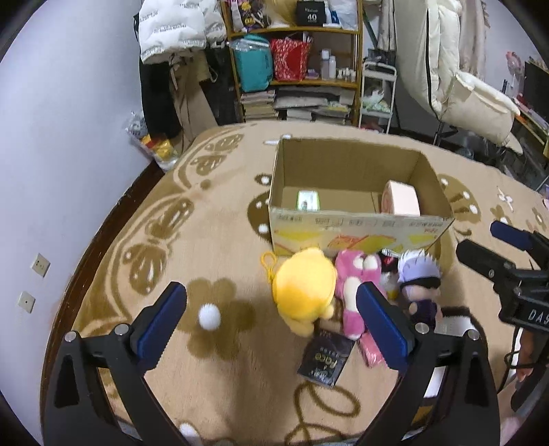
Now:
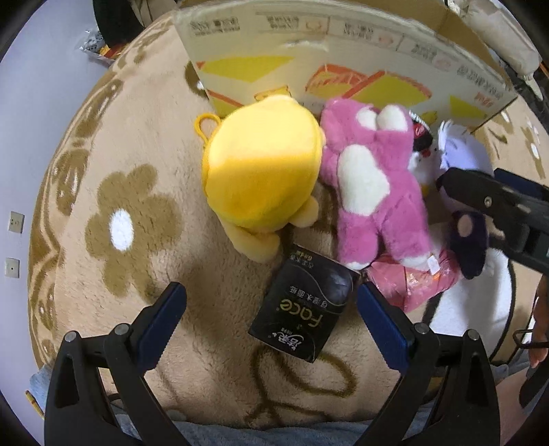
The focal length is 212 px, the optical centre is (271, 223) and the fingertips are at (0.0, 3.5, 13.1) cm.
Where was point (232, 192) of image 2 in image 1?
[291, 302]
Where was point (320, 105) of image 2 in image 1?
[335, 252]
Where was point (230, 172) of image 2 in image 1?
[290, 292]
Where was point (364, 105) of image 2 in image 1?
[357, 254]
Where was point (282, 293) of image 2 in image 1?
[315, 350]
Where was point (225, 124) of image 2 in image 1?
[286, 265]
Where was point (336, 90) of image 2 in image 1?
[343, 245]
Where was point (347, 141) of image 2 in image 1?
[348, 275]
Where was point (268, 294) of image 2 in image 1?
[307, 353]
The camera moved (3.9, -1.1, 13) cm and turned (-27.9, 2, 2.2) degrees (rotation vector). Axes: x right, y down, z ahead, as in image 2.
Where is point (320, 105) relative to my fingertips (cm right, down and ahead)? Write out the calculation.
In image 1: (335, 252)
Lens distortion: too large to triangulate
Depth ≈ 13.9 cm
Right of the camera ≈ 3.7 cm
Down from the camera ≈ -8.9 cm
From the fingertips = (right, down, depth) - fingertips = (3.7, -8.9, 13.9) - (0.0, 3.5, 13.1) = (3.7, -12.4, 0.8) cm
Between the fingers? no
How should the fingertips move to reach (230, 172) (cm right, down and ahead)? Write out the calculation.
In image 1: (290, 292)
Lens distortion: too large to triangulate
Depth ≈ 11.8 cm
Right of the camera ≈ -2.4 cm
Down from the camera ≈ -3.0 cm
From the fingertips = (right, down, depth) - fingertips = (-2.4, -3.0, 11.8) - (0.0, 3.5, 13.1) = (-2.4, -6.5, -1.3) cm
Between the fingers? no
